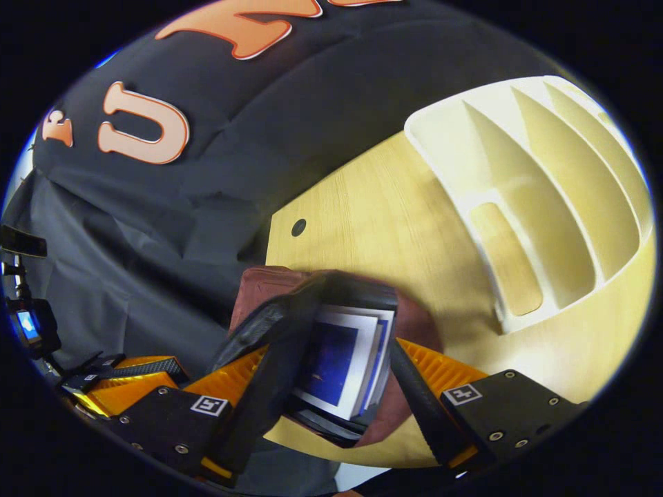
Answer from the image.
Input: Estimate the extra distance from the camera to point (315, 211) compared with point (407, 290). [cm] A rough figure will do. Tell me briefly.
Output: That's about 23 cm.
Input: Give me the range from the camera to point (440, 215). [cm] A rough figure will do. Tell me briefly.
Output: Its depth is about 31 cm.
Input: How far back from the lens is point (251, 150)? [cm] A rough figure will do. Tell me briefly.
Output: That's 42 cm.
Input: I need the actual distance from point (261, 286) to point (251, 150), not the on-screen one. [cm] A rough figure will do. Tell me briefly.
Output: About 33 cm apart.
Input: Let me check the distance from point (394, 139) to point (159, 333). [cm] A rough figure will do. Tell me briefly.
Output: About 93 cm apart.
